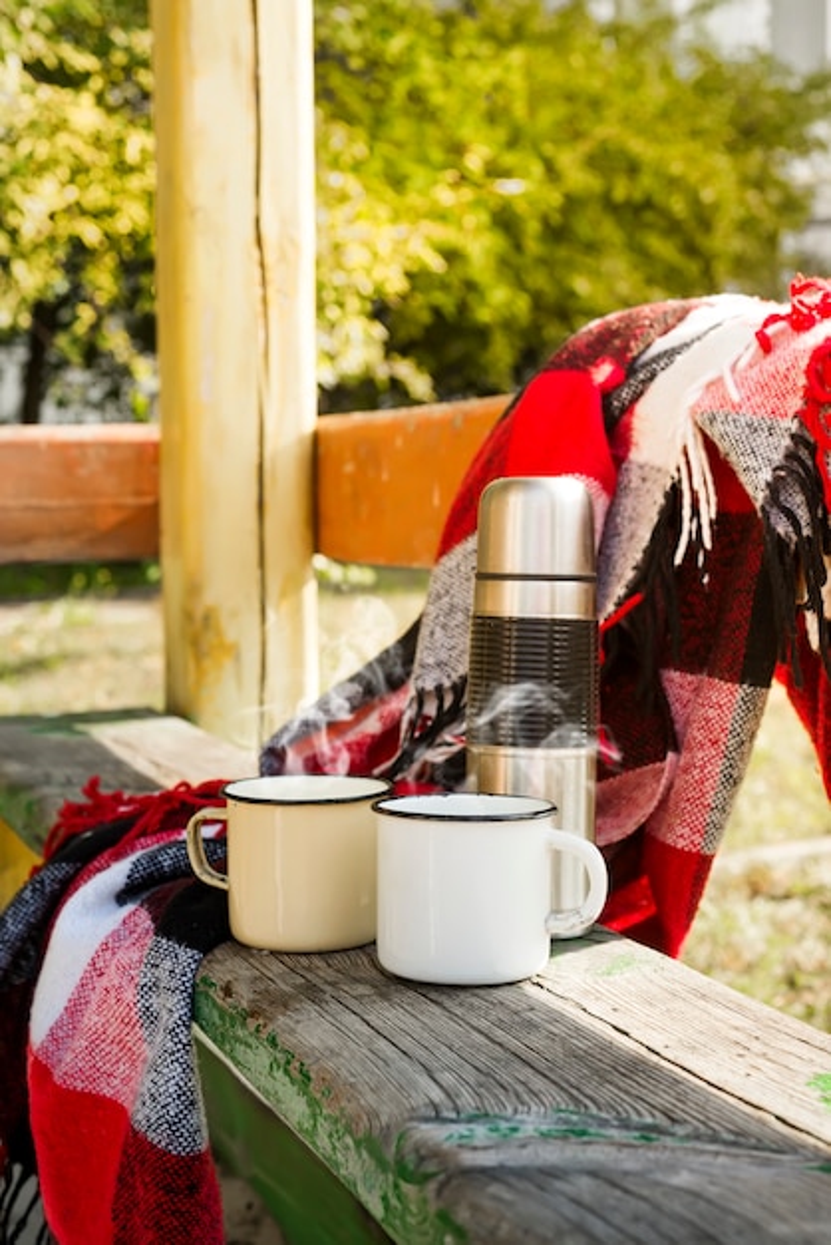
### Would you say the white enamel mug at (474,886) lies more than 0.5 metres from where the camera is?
yes

